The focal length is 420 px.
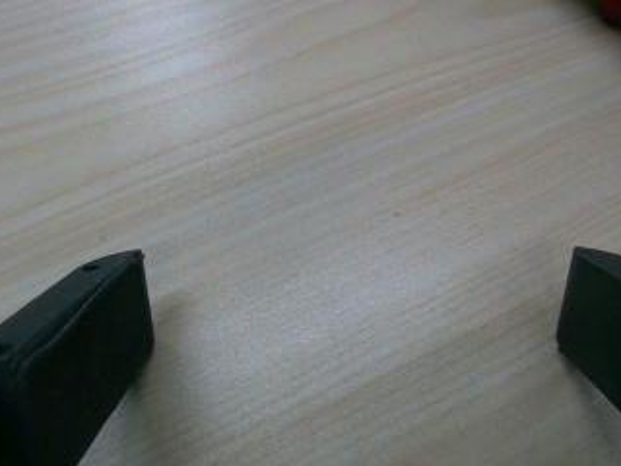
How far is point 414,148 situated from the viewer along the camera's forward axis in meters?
0.15

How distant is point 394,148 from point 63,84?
0.12 metres

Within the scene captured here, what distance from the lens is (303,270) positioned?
12.8 cm

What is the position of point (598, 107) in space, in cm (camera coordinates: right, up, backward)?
(11.1, 4.8, -15.8)

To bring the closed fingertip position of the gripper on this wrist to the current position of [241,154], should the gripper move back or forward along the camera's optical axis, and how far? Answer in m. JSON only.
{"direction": "forward", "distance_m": 0.033}

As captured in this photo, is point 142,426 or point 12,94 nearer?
point 142,426

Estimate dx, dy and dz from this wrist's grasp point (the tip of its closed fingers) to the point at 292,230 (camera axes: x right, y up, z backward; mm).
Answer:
(-19, 7, -21)

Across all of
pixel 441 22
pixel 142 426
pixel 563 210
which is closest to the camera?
pixel 142 426

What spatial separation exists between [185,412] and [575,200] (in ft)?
0.46

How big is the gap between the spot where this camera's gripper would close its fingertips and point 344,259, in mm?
18

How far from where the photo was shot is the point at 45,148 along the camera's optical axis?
5.58 inches

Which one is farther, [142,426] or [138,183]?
[138,183]

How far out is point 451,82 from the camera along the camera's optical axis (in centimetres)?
16.3

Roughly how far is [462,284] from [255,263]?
2.50 inches

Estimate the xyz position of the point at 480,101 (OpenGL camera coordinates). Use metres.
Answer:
(0.065, 0.050, -0.159)

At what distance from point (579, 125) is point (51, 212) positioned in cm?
18.7

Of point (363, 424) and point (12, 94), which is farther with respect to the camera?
point (12, 94)

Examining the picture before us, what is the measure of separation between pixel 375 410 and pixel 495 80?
0.13 meters

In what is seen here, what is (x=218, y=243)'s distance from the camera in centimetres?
13.1

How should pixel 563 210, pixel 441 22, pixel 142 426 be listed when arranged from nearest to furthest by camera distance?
pixel 142 426 → pixel 563 210 → pixel 441 22

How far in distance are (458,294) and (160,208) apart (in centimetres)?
9.7

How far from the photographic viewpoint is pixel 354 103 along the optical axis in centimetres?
15.7

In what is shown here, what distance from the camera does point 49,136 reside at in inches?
5.66

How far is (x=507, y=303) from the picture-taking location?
124mm

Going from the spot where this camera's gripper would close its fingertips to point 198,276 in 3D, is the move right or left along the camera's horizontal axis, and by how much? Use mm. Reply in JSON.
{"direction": "left", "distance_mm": 46}

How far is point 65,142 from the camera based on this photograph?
5.63 inches

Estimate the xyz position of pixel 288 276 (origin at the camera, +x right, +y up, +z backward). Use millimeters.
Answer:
(-7, -13, -127)
